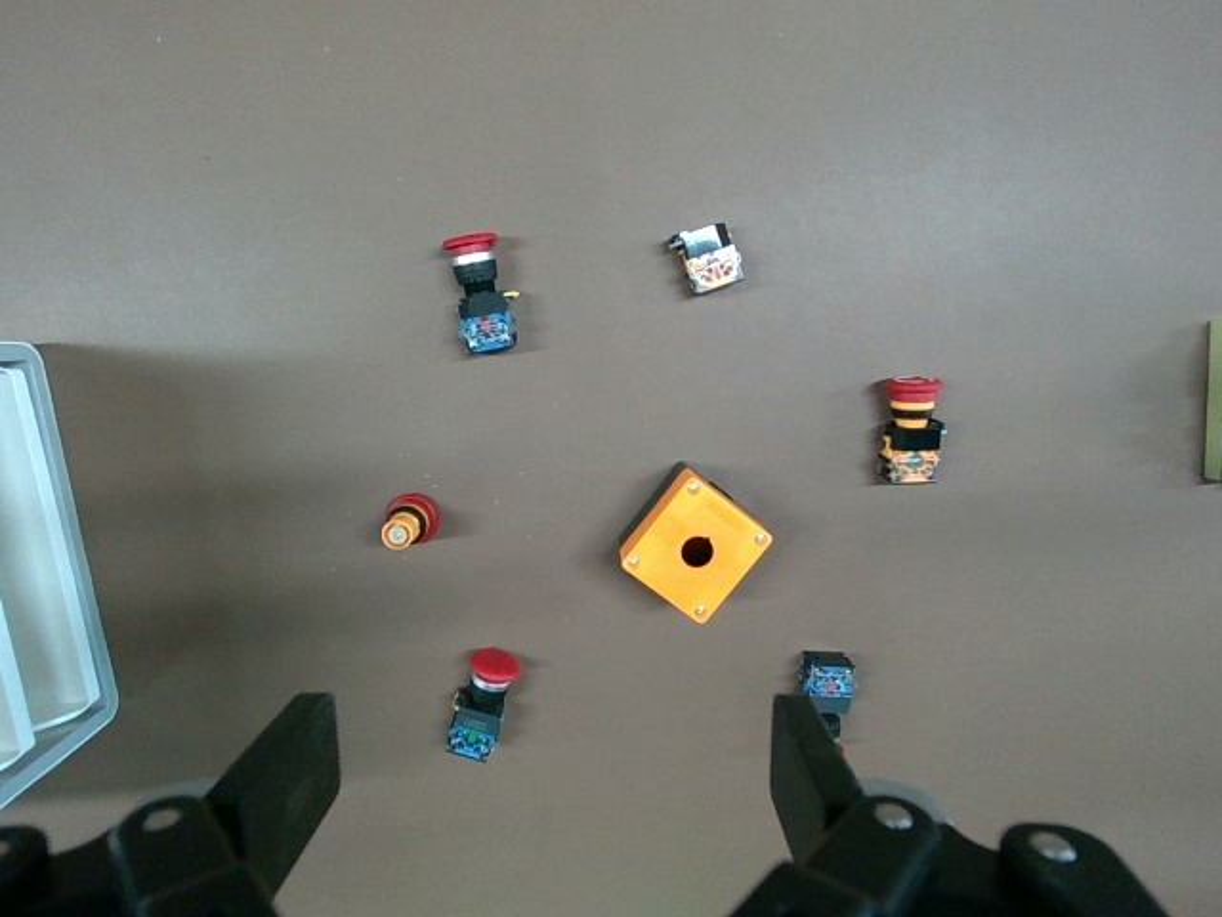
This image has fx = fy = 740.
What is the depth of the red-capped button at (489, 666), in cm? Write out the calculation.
Physical size ≈ 3.6 cm
Opposite edges: (472, 666), (520, 666)
Size in the image = 520 − 472 = 48 px
Depth = focal length × physical size / size in the image = 740 × 3.6 / 48 = 55.5 cm
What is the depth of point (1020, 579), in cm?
56.8
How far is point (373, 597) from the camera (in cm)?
55.2
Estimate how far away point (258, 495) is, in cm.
53.6
